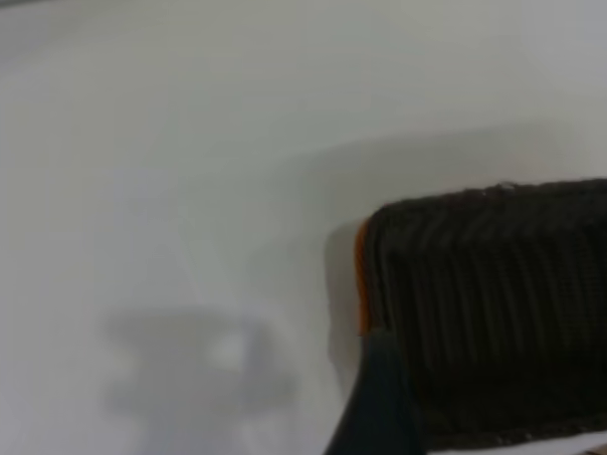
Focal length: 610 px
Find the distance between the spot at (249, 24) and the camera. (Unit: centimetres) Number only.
61.7

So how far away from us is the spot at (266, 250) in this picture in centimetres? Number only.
57.9

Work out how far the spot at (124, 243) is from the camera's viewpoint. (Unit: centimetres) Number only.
56.5

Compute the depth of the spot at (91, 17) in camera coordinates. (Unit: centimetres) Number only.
59.8

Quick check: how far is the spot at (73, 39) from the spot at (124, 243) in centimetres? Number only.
20.2

